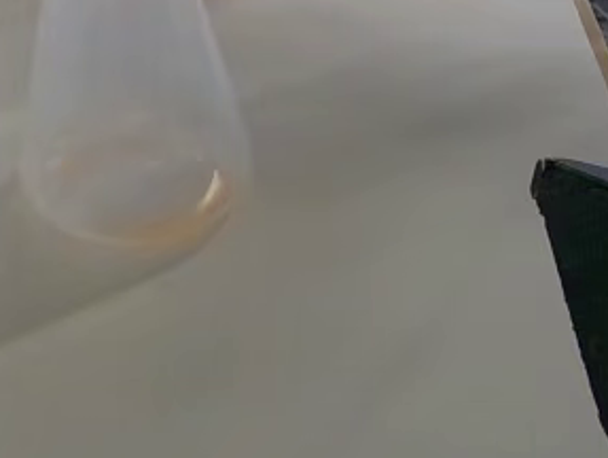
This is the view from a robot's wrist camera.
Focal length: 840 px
(1) Give me the range from the camera to the point at column 547, row 213. Give it in centimeters. Leave out the unit.
Solution: 10.5
(2) Give me the range from the camera to the point at column 541, row 32. Give it in centimeters. Leave out the unit.
Solution: 39.5
(3) Give me the range from the camera to the point at column 570, row 94. Give it in centimeters. Leave out the unit.
Solution: 36.0
(4) Give me the range from the camera to the point at column 547, row 98. Give it in centimeters. Leave out the unit.
Solution: 35.7
(5) Give me the range from the camera to the point at column 556, row 213. Give it in centimeters. Leave out the unit.
Solution: 10.2
(6) Give me the range from the camera to the point at column 543, row 170. Give it in centimeters. Leave out the unit.
Solution: 10.7
(7) How far does the camera sit from the point at column 583, row 198? Give it in centimeters. Leave out the unit.
Solution: 9.5
(8) How far is the point at column 547, row 98 away from the point at column 543, row 170? Give it in centimeters. Leave out the unit.
Solution: 26.5
